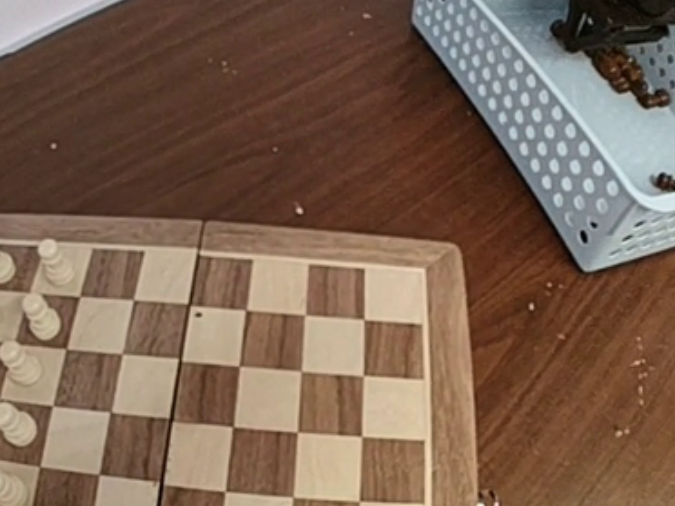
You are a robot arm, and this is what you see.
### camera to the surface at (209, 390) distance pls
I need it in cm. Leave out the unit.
27.6

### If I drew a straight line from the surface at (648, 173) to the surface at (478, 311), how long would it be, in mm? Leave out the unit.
202

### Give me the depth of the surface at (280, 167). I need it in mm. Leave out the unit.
392

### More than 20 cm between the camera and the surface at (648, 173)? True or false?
true

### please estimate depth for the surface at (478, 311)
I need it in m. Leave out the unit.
0.345

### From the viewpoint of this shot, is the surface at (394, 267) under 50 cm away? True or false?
true

